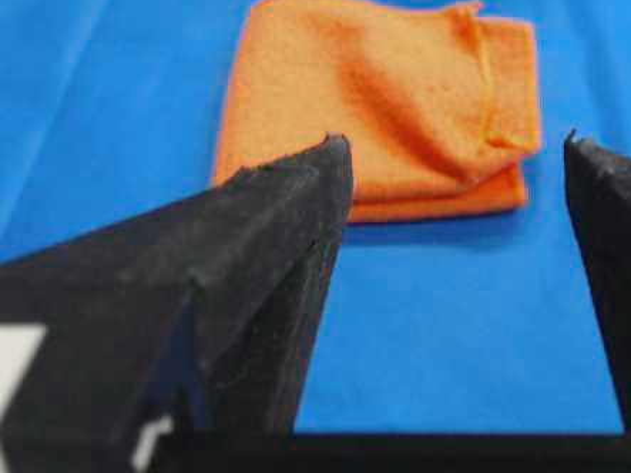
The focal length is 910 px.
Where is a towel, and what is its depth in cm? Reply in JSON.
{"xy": [429, 91], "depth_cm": 44.0}
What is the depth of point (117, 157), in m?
0.45
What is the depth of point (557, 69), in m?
0.50
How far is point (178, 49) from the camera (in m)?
0.51
